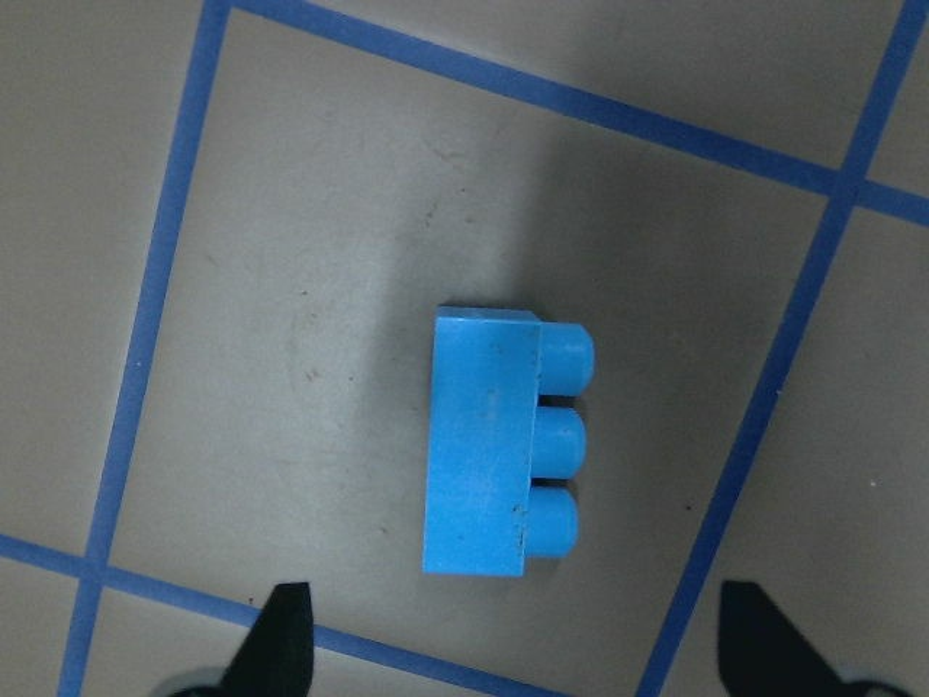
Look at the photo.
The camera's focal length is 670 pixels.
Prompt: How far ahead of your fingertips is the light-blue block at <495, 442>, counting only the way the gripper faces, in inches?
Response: 2.6

